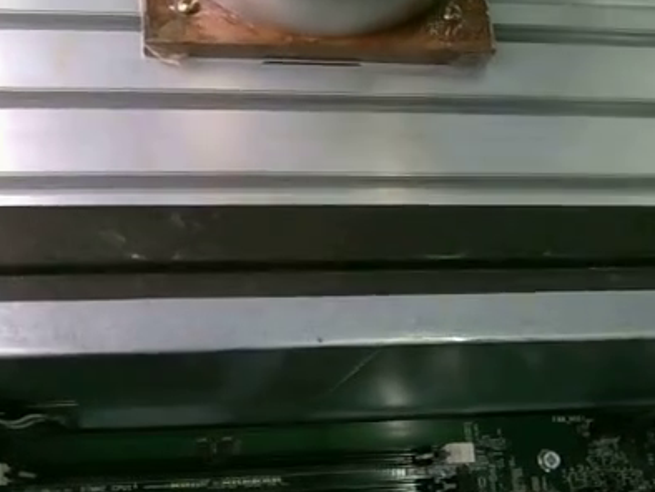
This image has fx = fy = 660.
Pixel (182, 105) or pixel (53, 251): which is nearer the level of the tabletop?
pixel (182, 105)
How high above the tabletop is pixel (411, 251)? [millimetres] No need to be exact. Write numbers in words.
one hundred sixty-seven millimetres
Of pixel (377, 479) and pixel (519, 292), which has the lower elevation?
pixel (377, 479)
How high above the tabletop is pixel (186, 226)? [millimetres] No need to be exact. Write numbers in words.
one hundred sixty-eight millimetres
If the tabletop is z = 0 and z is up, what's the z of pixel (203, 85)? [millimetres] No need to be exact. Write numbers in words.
zero millimetres
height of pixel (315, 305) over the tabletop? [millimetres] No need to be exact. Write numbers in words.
one hundred sixty-six millimetres
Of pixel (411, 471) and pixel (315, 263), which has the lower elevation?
pixel (411, 471)
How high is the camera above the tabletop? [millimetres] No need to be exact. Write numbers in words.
two hundred forty-two millimetres
